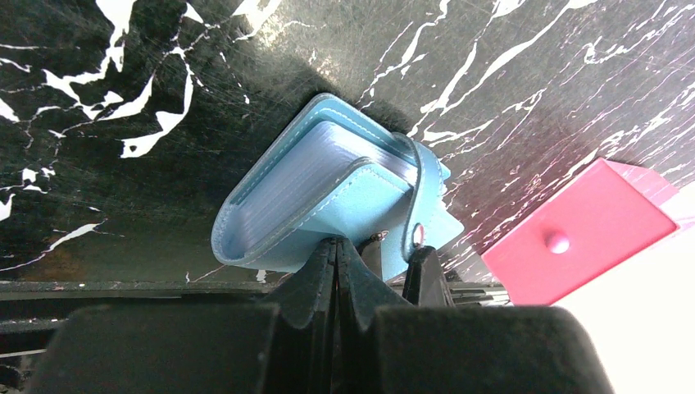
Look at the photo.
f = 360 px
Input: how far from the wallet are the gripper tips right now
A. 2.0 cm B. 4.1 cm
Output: B
